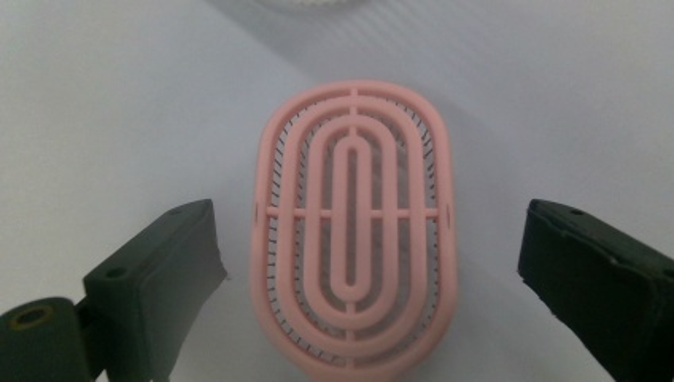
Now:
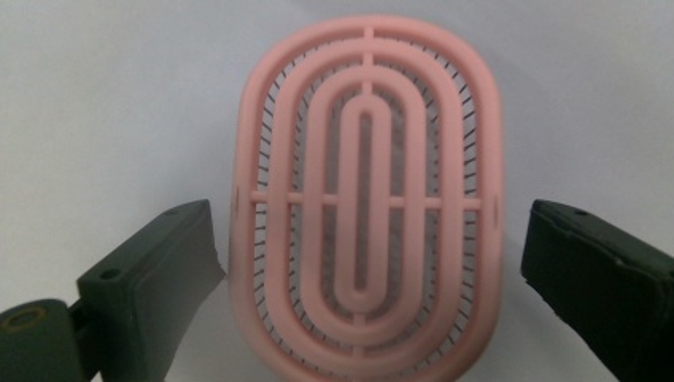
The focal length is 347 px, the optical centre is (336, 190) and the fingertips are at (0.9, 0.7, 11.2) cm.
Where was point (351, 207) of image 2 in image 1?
[342, 219]
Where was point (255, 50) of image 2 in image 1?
[268, 107]
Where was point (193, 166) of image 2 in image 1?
[217, 197]
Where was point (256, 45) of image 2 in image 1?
[269, 104]
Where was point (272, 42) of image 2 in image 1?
[282, 101]
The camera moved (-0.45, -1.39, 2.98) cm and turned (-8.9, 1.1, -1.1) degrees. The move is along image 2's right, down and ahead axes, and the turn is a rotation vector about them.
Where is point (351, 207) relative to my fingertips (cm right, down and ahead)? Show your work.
In image 1: (342, 219)
Lens distortion: small
Corrected for the turn = (342, 219) rotated by (8.9, -1.1, 1.1) degrees = (335, 165)
Parallax in y = 165 - 207 = -42 px
Pixels from centre = 165 - 190 = -25 px
Depth = (focal length * move down - pixels from centre * move ahead) / parallax = (347 * (-1.39) - (-25) * 2.98) / (-42) = (-482.33 - (-74.5)) / (-42) = -407.83 / (-42) = 9.7 cm
Right of the camera = (x - centre x) * depth / focal length = (351 - 336) * 9.7 / 347 = 0.4 cm
Down from the camera = (y - centre y) * depth / focal length = (207 - 190) * 9.7 / 347 = 0.5 cm
From the fingertips = (right, down, depth) - fingertips = (0.4, 0.5, 9.7) - (0.9, 0.7, 11.2) = (-0.5, -0.2, -1.5) cm
If I closed now, would that point be between the fingertips? yes
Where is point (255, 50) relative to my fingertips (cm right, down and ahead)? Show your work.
In image 1: (268, 107)
Lens distortion: small
Corrected for the turn = (268, 107) rotated by (8.9, -1.1, 1.1) degrees = (260, 45)
Parallax in x = 260 - 255 = 5 px, too small to triangulate
Depth ≈ 13.6 cm
Right of the camera = (x - centre x) * depth / focal length = (255 - 336) * 13.6 / 347 = -3.2 cm
Down from the camera = (y - centre y) * depth / focal length = (50 - 190) * 13.6 / 347 = -5.5 cm
From the fingertips = (right, down, depth) - fingertips = (-3.2, -5.5, 13.6) - (0.9, 0.7, 11.2) = (-4.1, -6.2, 2.4) cm
If I closed now, would that point be between the fingertips? no
